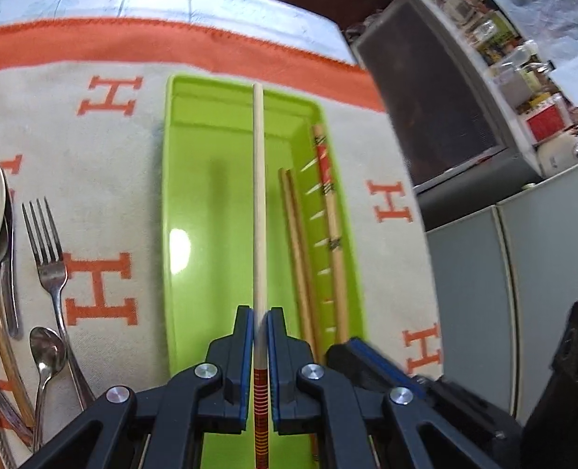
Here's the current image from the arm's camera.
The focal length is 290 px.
Comparing the point at column 261, row 106 and the point at column 318, row 413, the smaller distance from the camera belongs to the point at column 318, row 413.
The distance from the camera to the point at column 22, row 178 comes out to 126 mm.
In this image, the depth of the point at column 88, row 188 is roughly 150 mm.
For the point at column 121, row 93 versus the point at column 370, row 392, the deeper object is the point at column 121, row 93.
In this image, the depth of the point at column 324, row 124 is roughly 199 mm.
